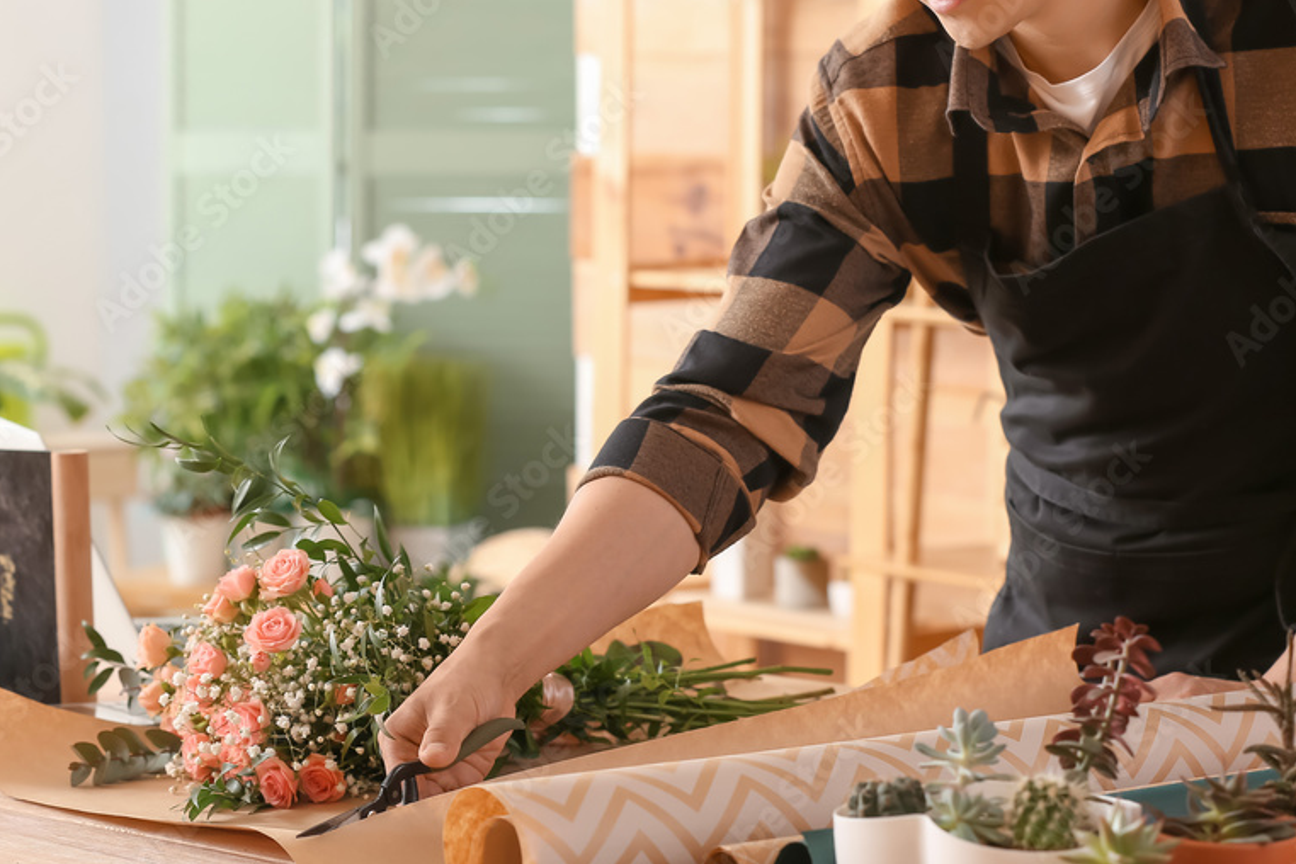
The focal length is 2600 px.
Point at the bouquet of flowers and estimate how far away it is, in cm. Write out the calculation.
Position in the image: (358, 660)
Endpoints: (92, 630), (827, 691)
Apparent size = √((827 − 92)² + (691 − 630)²) = 738 px
Real size ≈ 52.3 cm
Distance = focal length × real size / apparent size = 2600 × 52.3 / 738 = 184.3 cm
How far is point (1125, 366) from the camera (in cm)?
207.1
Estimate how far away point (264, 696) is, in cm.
179.9
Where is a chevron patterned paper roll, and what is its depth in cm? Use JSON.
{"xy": [756, 801], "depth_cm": 155.3}
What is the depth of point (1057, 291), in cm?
203.4
